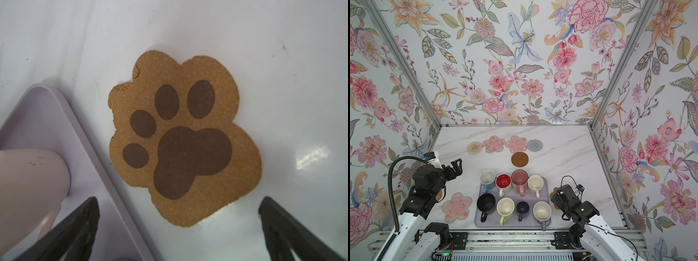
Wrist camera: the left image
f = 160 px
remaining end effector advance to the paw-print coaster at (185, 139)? roughly 4.1cm
